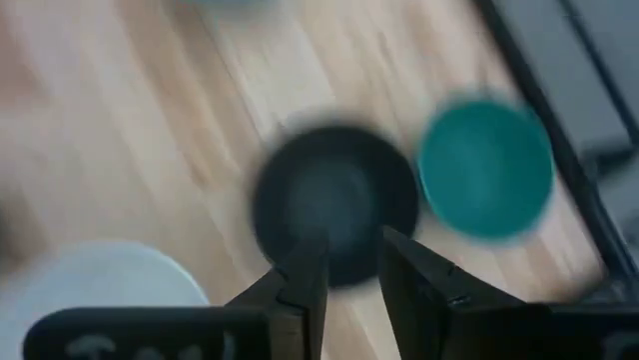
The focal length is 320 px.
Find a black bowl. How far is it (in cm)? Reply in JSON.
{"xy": [334, 195], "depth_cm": 33.3}
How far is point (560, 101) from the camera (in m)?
0.402
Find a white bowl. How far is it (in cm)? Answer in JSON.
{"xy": [101, 291], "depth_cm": 28.3}
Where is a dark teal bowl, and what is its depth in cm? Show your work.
Location: (486, 166)
Endpoints: (466, 234), (502, 104)
Size in the image = √((502 - 466)² + (234 - 104)²) = 135 px
Real size ≈ 13.9 cm
Distance = focal length × real size / size in the image = 320 × 13.9 / 135 = 32.9 cm
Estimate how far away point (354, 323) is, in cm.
33.3
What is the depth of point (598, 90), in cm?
41.3
